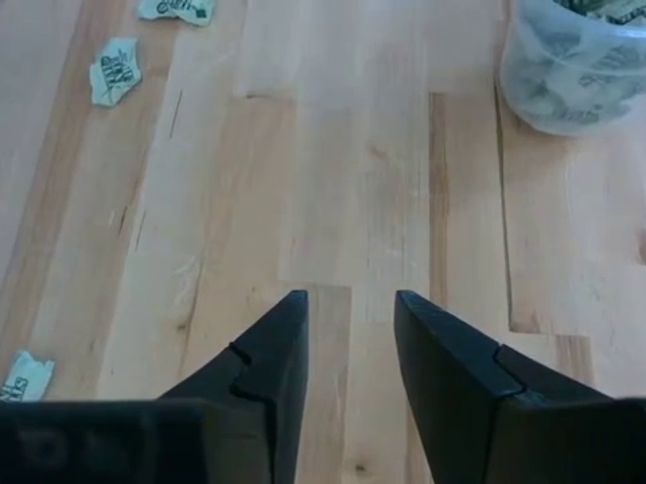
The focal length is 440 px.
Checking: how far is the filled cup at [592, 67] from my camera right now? The distance between the lens and the filled cup at [592, 67] is 205 mm.
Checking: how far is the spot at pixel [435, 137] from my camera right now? The distance between the lens and the spot at pixel [435, 137] is 279 mm.
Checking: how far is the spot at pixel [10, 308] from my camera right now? The distance between the lens and the spot at pixel [10, 308] is 246 mm.
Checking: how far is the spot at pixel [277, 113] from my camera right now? The distance between the lens and the spot at pixel [277, 113] is 285 mm.
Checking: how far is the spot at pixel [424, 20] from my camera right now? The distance between the lens and the spot at pixel [424, 20] is 308 mm.
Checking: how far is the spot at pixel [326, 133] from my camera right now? The distance between the lens and the spot at pixel [326, 133] is 280 mm.
